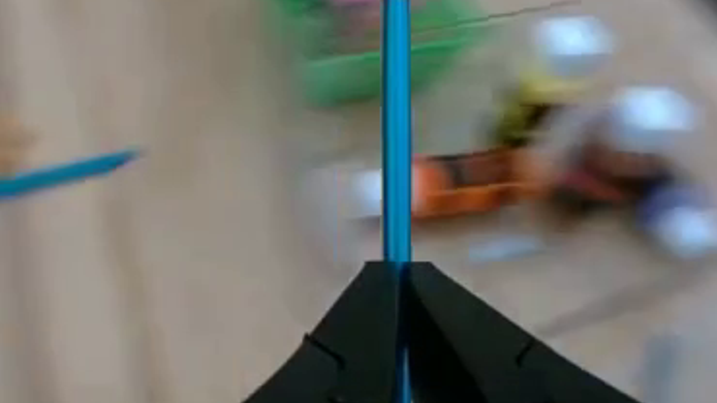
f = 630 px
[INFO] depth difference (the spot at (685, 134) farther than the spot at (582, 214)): 60 mm
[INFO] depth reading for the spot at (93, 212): 339 mm
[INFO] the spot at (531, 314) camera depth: 353 mm
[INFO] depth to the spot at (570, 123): 429 mm
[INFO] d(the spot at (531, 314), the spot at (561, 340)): 20 mm
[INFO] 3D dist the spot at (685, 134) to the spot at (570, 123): 84 mm
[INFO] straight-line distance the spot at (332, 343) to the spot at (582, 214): 336 mm
